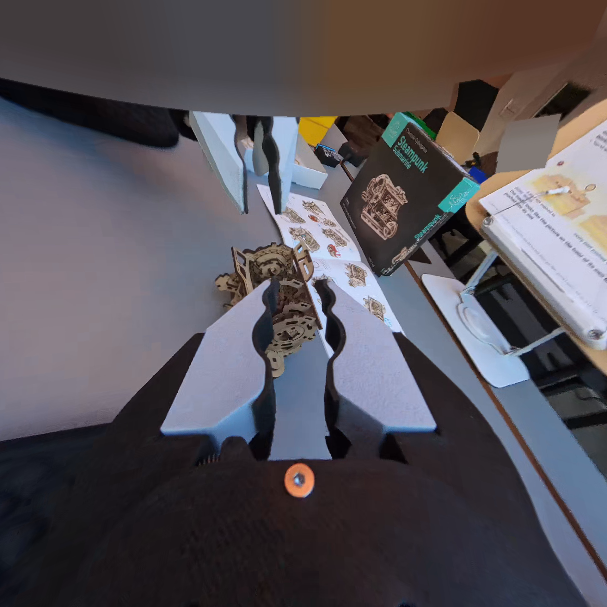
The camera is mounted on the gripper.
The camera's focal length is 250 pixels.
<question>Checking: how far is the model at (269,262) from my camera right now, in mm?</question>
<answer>approximately 221 mm</answer>
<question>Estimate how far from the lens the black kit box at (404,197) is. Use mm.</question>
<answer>approximately 370 mm</answer>
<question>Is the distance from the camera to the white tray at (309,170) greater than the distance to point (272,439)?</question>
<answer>yes</answer>
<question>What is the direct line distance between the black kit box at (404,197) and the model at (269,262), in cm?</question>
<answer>approximately 26.0 cm</answer>
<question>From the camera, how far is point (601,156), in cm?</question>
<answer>approximately 33.0 cm</answer>
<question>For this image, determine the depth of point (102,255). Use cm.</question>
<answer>approximately 21.5 cm</answer>
